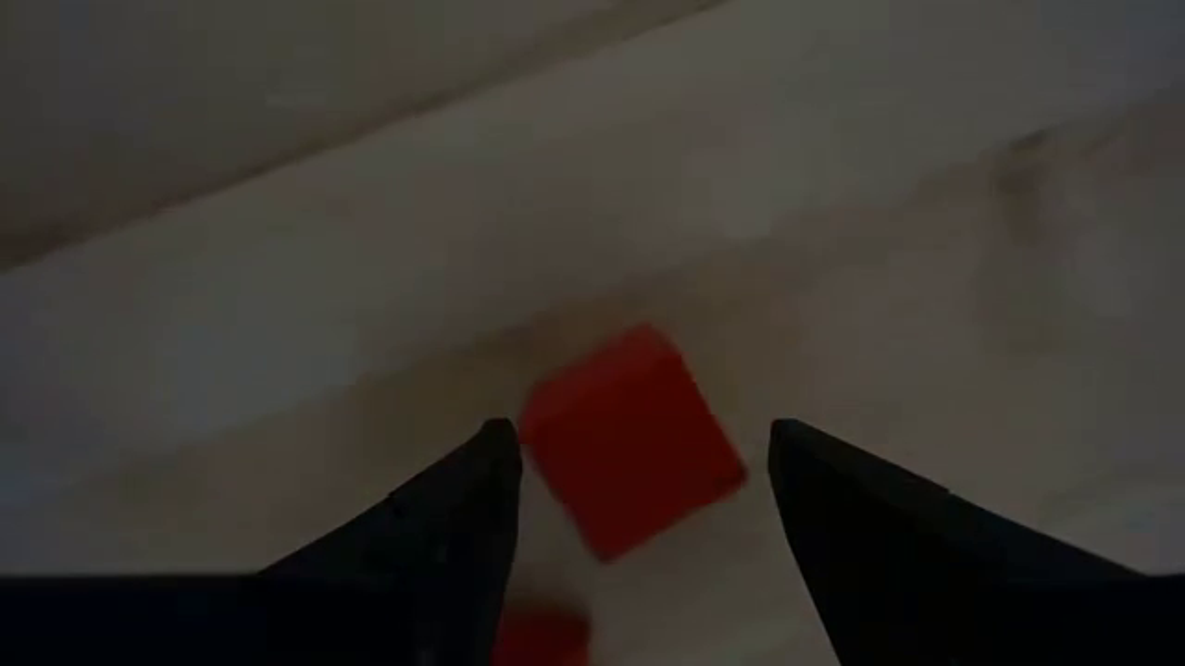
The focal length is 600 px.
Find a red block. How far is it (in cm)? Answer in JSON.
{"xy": [630, 441], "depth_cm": 10.7}
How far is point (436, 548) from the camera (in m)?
0.063
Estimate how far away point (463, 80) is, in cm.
11.7
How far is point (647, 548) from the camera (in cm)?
13.5
